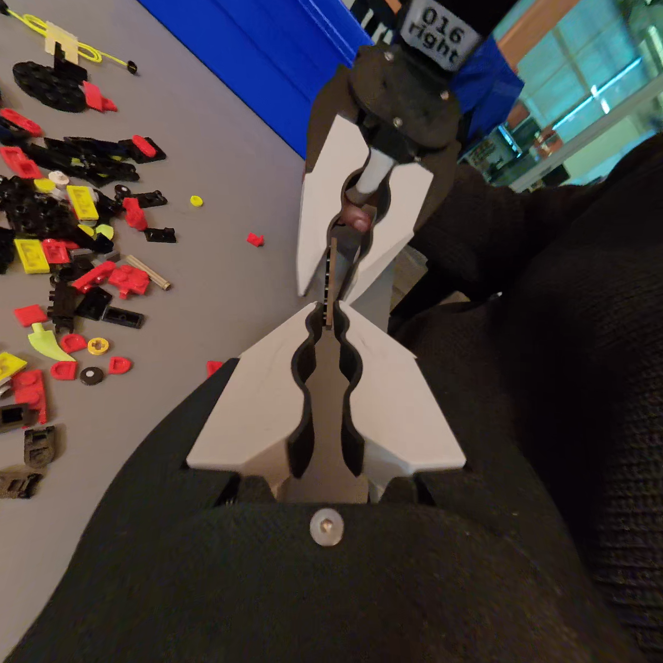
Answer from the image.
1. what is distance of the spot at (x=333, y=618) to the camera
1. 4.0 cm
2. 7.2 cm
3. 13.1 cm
1
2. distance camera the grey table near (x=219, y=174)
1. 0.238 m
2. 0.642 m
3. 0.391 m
1
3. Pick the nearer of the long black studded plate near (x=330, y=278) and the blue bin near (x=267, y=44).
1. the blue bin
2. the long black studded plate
2
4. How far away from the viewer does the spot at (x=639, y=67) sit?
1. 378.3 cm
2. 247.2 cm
1
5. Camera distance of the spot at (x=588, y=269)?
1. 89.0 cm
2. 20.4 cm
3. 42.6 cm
2
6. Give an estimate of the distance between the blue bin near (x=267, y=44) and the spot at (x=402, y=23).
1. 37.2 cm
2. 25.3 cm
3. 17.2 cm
3
